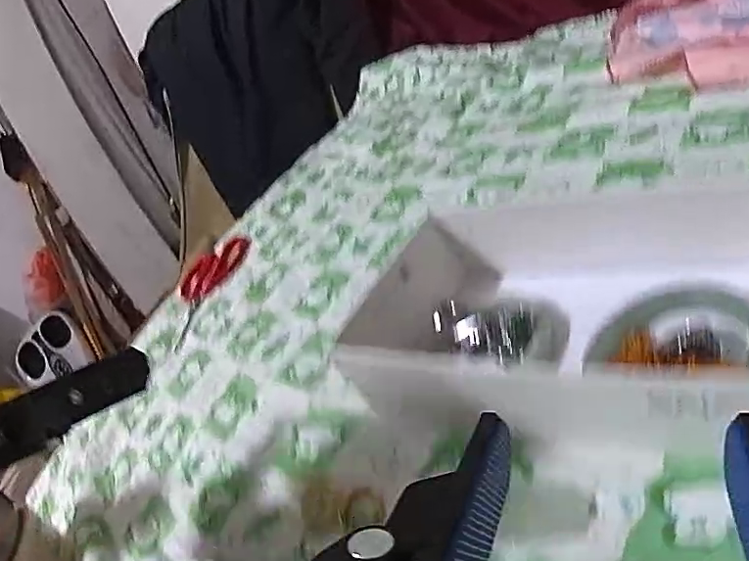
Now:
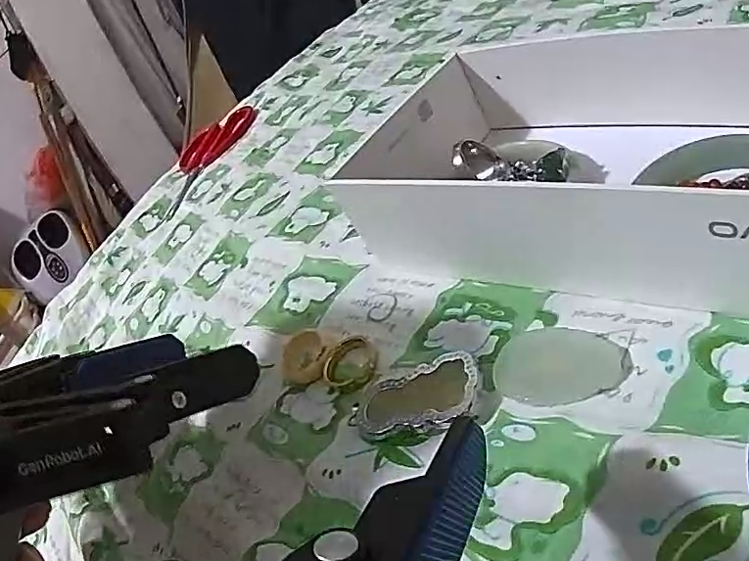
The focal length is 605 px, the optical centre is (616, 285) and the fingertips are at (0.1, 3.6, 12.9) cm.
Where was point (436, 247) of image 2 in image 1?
[425, 409]
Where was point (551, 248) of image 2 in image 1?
[524, 414]
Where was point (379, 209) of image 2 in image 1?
[373, 378]
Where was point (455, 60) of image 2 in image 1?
[430, 220]
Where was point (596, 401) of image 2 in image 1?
[570, 542]
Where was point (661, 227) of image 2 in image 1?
[614, 400]
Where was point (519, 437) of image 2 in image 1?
out of view
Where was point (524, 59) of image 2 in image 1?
[491, 221]
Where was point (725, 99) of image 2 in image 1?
[675, 244]
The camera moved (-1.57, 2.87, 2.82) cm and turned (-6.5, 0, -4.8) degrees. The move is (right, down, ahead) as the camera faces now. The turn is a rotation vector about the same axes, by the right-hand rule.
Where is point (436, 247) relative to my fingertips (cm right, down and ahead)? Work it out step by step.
Match in image 1: (425, 409)
Lens distortion: too large to triangulate
Depth by eye ≈ 20.3 cm
Right of the camera ≈ -6.3 cm
Down from the camera ≈ -1.3 cm
From the fingertips = (right, down, depth) − fingertips = (-6.3, -1.3, 20.3) − (0.1, 3.6, 12.9) = (-6.4, -4.9, 7.4) cm
Between the fingers? no
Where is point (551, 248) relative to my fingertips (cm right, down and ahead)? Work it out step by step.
Match in image 1: (524, 414)
Lens distortion: small
Corrected for the turn = (524, 414) rotated by (6.5, 0, 4.8) degrees = (518, 336)
Disparity in y = 336 − 248 = 88 px
Pixels from centre = 336 − 285 = 51 px
Depth = (focal length × move down − pixels from centre × move ahead) ÷ disparity = (605 × 2.87 − 51 × 2.82) ÷ 88 = (1736.35 − 143.82) ÷ 88 = 1592.53 ÷ 88 = 18.1 cm
Right of the camera = (x − centre x) × depth ÷ focal length = (551 − 616) × 18.1 ÷ 605 = -1.9 cm
Down from the camera = (y − centre y) × depth ÷ focal length = (248 − 285) × 18.1 ÷ 605 = -1.1 cm
From the fingertips = (right, down, depth) − fingertips = (-1.9, -1.1, 18.1) − (0.1, 3.6, 12.9) = (-2.0, -4.7, 5.2) cm
Between the fingers? no
